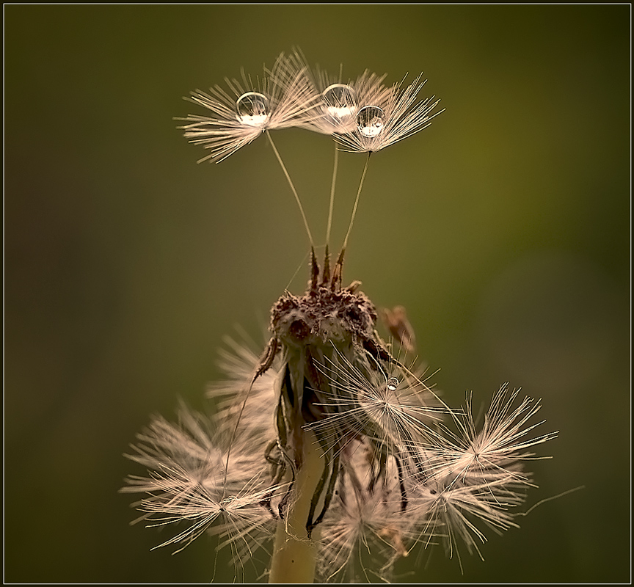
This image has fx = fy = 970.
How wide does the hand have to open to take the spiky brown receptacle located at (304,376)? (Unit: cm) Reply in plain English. The spiky brown receptacle located at (304,376) is approximately 1.0 cm in width.
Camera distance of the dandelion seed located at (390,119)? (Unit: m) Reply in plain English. Measured from the camera, the dandelion seed located at (390,119) is 0.077 m away.
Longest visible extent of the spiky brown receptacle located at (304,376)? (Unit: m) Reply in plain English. The estimate for the length of the spiky brown receptacle located at (304,376) is 0.022 m.
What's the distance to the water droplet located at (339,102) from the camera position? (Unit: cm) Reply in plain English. The water droplet located at (339,102) sits 7.8 cm from the camera.
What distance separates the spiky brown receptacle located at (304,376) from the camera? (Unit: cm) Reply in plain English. The spiky brown receptacle located at (304,376) lies at roughly 7.6 cm from the camera.
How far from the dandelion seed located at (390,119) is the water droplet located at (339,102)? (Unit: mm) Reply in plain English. The straight-line distance between the water droplet located at (339,102) and the dandelion seed located at (390,119) is 4 mm.
